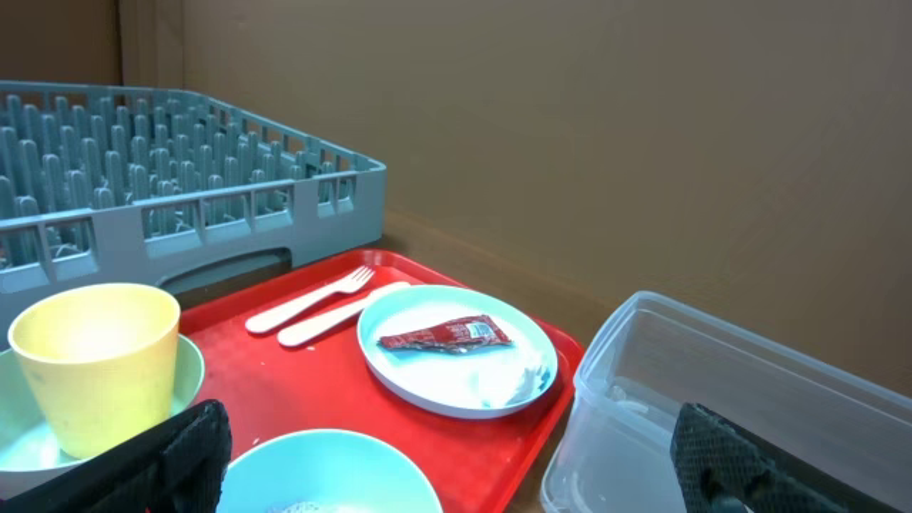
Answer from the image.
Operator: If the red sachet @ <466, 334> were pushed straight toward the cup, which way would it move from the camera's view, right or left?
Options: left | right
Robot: left
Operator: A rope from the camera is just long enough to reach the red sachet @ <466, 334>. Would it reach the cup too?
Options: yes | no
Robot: yes
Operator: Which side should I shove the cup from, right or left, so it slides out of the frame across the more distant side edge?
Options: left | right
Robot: left
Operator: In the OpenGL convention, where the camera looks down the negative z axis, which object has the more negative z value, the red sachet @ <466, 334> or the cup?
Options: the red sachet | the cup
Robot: the red sachet
